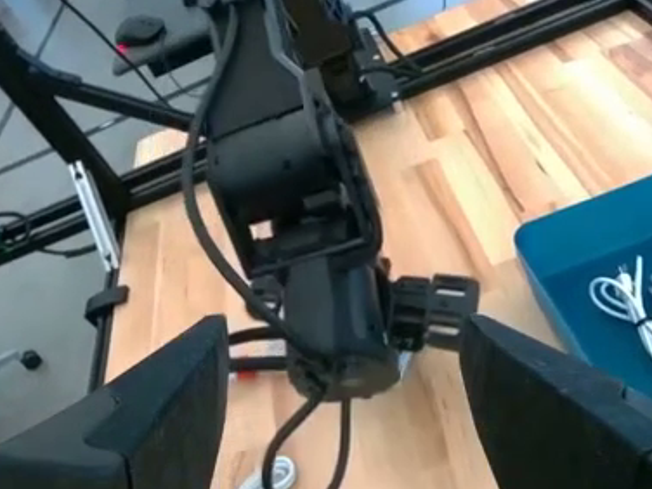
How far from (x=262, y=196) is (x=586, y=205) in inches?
11.85

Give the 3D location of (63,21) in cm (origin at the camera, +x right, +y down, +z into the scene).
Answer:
(-199.1, -168.7, 411.0)

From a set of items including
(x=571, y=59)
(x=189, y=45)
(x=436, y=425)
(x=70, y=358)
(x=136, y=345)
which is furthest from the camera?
(x=70, y=358)

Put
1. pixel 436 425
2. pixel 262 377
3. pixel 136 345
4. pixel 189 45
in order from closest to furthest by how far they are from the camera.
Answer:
pixel 436 425 → pixel 262 377 → pixel 136 345 → pixel 189 45

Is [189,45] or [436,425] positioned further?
[189,45]

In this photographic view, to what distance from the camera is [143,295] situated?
0.679 meters

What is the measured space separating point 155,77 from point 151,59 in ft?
0.112

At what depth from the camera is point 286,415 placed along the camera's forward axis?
510mm

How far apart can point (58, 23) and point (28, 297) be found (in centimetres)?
284.1

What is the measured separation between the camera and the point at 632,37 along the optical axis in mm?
678

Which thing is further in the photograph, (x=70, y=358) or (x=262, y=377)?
(x=70, y=358)

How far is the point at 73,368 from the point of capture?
187.5cm

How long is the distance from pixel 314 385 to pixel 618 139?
0.456 m

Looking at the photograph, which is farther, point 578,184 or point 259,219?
point 578,184

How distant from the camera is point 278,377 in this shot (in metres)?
0.539

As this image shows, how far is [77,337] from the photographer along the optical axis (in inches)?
77.50

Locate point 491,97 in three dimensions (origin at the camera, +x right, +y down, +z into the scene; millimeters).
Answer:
(202, -180, 695)

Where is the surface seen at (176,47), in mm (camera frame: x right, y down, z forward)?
(-270, -354, 990)

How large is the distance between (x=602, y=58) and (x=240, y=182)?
0.561 m

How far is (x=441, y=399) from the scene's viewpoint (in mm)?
474

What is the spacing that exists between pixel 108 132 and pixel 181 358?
103.94 inches

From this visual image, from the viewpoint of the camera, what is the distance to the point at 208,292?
64.5cm

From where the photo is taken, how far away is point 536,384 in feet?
0.266
